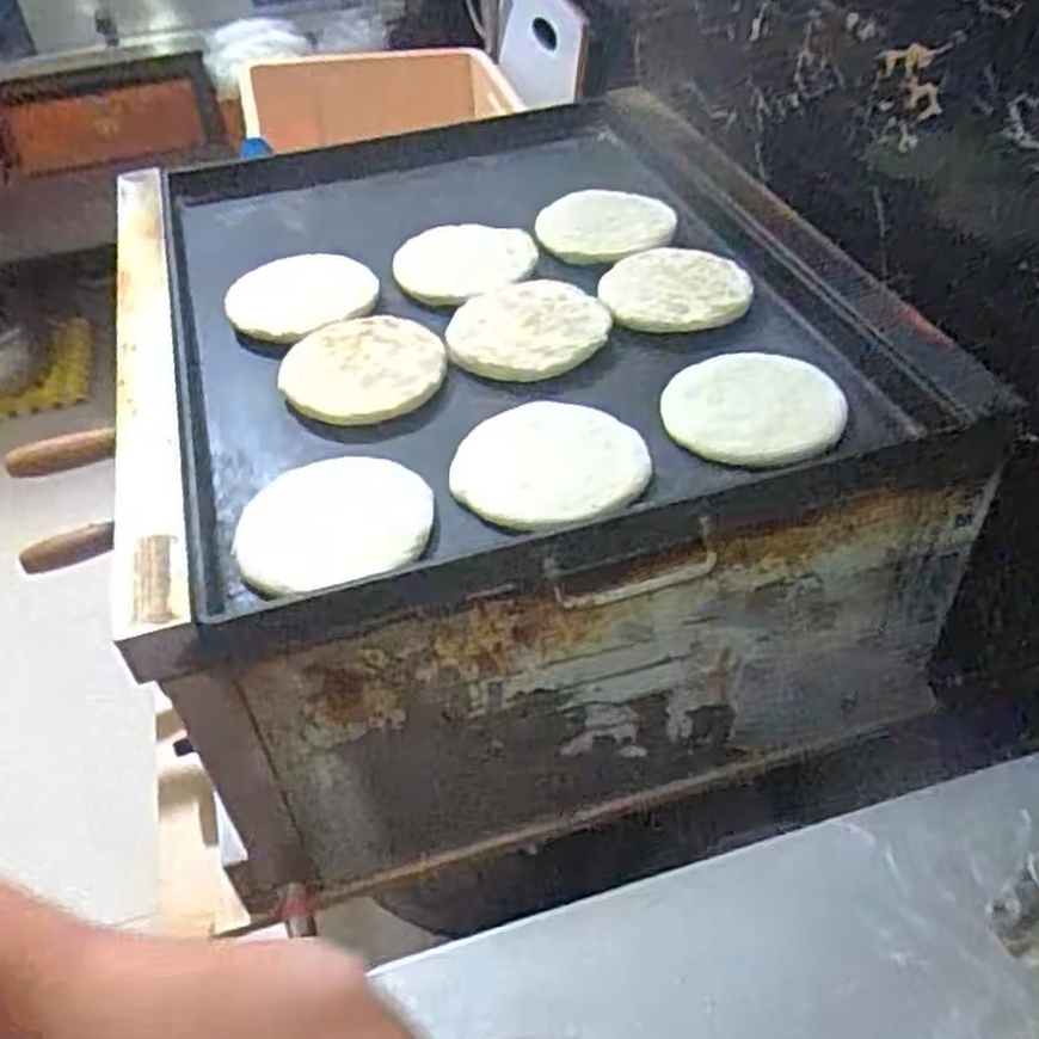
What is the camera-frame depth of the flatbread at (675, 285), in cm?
80.4
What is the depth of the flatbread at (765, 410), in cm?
69.2
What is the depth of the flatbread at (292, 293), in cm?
83.4
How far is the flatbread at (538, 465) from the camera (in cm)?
65.6
